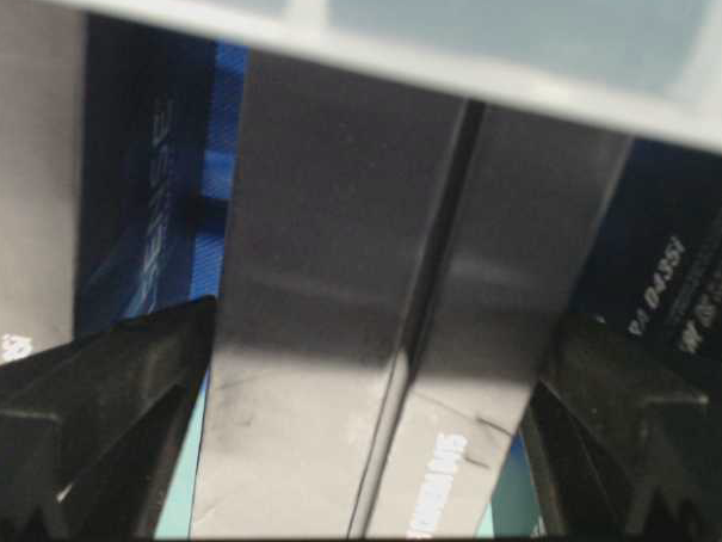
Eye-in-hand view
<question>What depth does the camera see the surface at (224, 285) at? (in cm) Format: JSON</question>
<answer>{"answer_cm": 12.3}</answer>
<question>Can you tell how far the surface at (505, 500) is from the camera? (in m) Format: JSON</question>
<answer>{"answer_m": 0.217}</answer>
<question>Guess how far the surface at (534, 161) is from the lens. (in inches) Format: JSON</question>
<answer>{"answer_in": 4.4}</answer>
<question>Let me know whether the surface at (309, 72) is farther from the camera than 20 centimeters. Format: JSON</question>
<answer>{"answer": false}</answer>
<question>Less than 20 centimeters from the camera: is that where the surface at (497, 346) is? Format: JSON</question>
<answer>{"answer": true}</answer>
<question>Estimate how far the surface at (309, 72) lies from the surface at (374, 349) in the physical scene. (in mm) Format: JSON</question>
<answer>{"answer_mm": 46}</answer>
